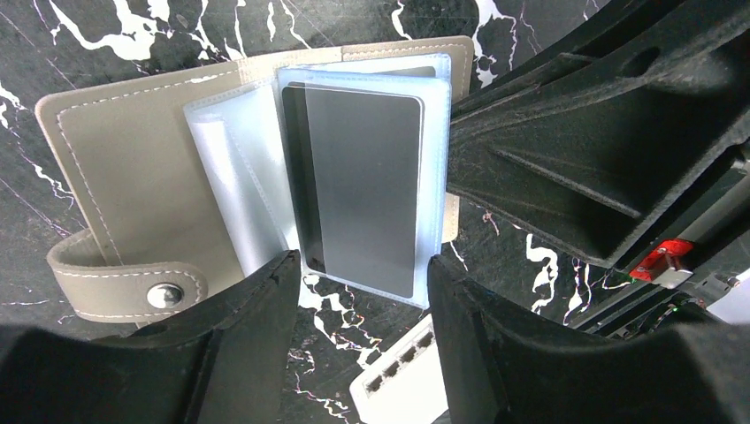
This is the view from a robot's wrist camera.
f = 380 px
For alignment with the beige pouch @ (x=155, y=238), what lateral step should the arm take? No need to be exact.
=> Approximately 3in left.
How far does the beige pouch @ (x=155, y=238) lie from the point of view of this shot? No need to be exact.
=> Maybe 5in.
